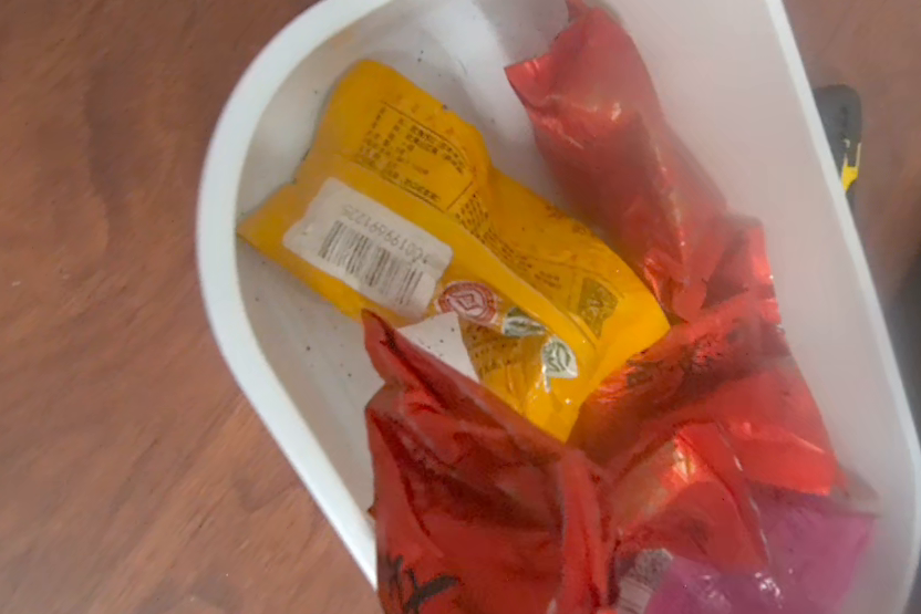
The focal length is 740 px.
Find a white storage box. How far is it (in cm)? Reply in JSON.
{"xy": [458, 9], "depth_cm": 22.0}
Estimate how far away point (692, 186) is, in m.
0.240
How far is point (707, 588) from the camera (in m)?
0.235
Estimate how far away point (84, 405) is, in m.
0.179
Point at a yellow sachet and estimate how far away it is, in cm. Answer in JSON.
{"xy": [414, 235], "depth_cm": 17.4}
